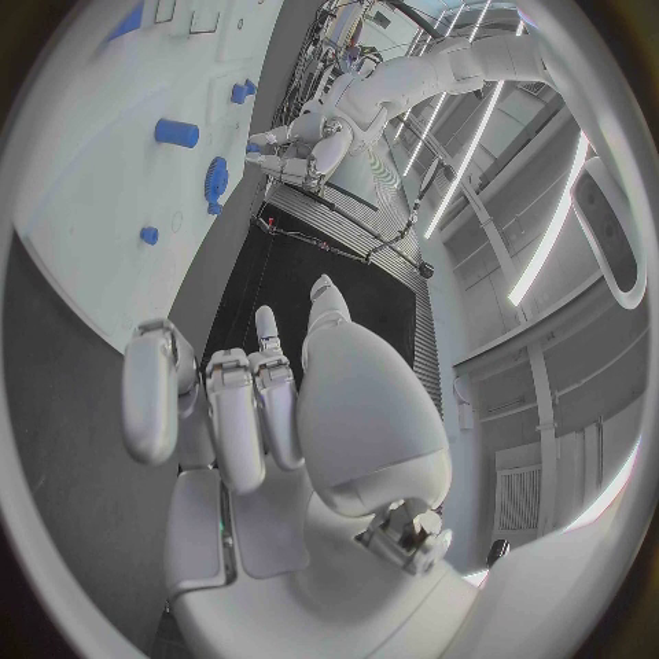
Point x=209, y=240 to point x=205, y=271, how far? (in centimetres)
5.8 cm
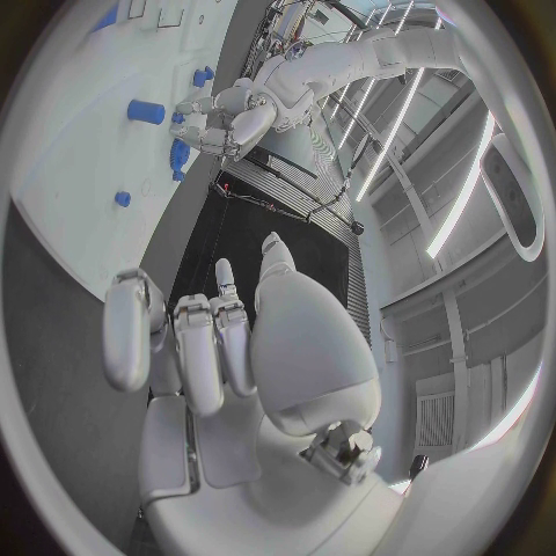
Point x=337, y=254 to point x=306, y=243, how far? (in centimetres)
34.7 cm
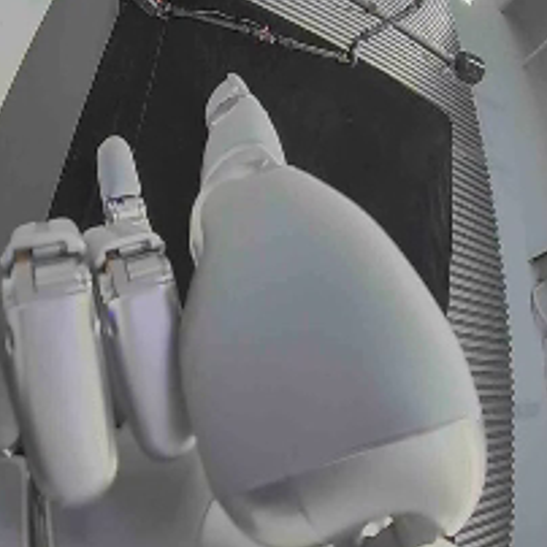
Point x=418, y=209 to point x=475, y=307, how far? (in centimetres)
50.4 cm
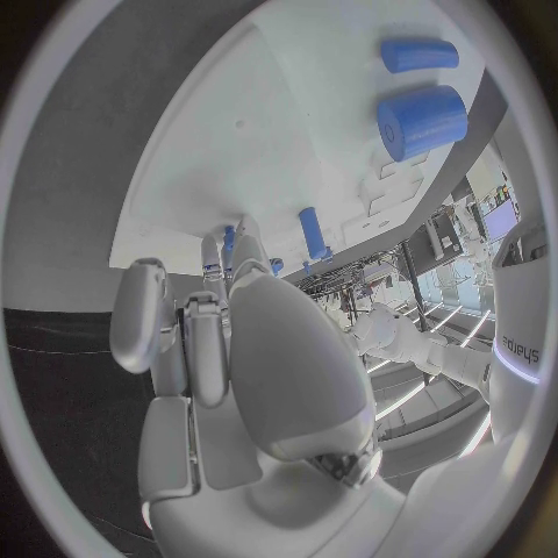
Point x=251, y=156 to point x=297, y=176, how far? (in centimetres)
3.9 cm
